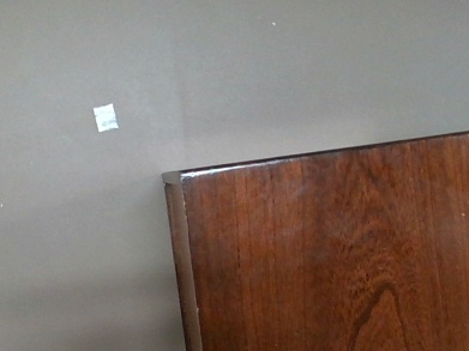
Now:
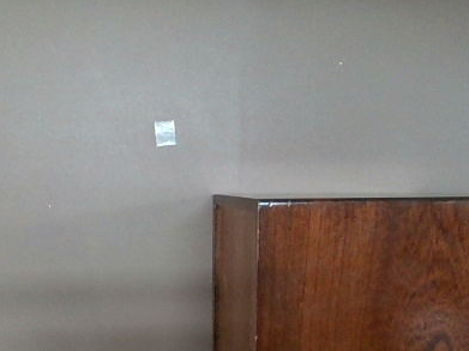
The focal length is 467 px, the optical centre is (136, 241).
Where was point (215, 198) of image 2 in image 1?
[163, 176]
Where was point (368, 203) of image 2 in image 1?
[292, 160]
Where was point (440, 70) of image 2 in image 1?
[376, 17]
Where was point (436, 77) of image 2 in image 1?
[372, 25]
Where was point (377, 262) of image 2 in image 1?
[309, 219]
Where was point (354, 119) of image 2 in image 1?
[295, 78]
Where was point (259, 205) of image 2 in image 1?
[182, 176]
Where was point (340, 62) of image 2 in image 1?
[273, 23]
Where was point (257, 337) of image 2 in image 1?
[198, 309]
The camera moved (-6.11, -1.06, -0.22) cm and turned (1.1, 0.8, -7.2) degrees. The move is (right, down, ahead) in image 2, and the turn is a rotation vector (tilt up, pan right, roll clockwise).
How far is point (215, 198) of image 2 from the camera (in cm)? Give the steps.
In image 1: (163, 176)
Lens distortion: small
Without the rotation = (163, 176) rotated by (-1.1, -0.8, 7.2) degrees = (164, 189)
Parallax in x = 164 − 215 = -51 px
Pixels from centre = 164 − 136 = 28 px
Depth = (focal length × move right − pixels from centre × move ahead) / parallax = (467 × (-6.11) − 28 × (-0.22)) / (-51) = (-2853.37 − (-6.16)) / (-51) = -2847.21 / (-51) = 55.8 cm
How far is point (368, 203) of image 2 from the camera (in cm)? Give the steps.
In image 1: (292, 160)
Lens distortion: small
Without the rotation = (292, 160) rotated by (-1.1, -0.8, 7.2) degrees = (293, 189)
Parallax in x = 293 − 368 = -75 px
Pixels from centre = 293 − 136 = 157 px
Depth = (focal length × move right − pixels from centre × move ahead) / parallax = (467 × (-6.11) − 157 × (-0.22)) / (-75) = (-2853.37 − (-34.54)) / (-75) = -2818.83 / (-75) = 37.6 cm
